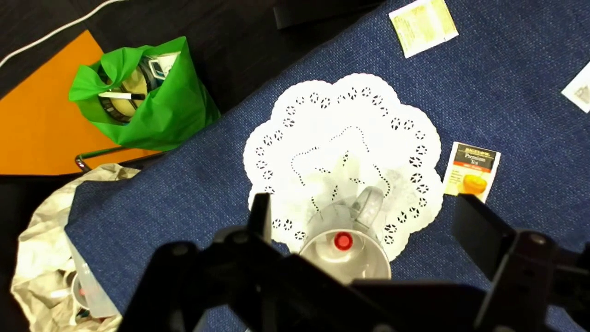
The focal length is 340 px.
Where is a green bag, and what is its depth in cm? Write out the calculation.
Location: (177, 109)
Opposite edges: (92, 122), (196, 75)
Size in the image = √((196 - 92)² + (122 - 75)²) = 114 px
True size ≈ 31.6 cm
Distance = focal length · true size / size in the image = 340 · 31.6 / 114 = 94.2 cm
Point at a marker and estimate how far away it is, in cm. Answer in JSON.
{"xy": [109, 95], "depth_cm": 101.7}
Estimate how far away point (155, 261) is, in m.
0.10
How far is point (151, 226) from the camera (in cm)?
46.2
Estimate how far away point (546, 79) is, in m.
0.40
